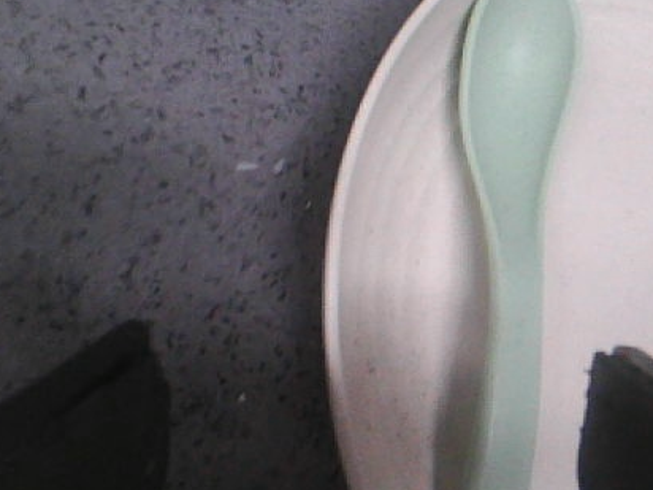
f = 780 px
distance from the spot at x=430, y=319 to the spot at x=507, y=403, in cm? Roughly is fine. approx. 3 cm
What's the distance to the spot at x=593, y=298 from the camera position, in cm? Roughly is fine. approx. 22 cm
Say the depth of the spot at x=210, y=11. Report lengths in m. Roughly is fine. approx. 0.20 m
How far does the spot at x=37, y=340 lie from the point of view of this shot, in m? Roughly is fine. approx. 0.17 m
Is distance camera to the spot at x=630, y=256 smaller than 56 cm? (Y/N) Y
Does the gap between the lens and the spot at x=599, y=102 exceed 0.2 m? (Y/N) Y
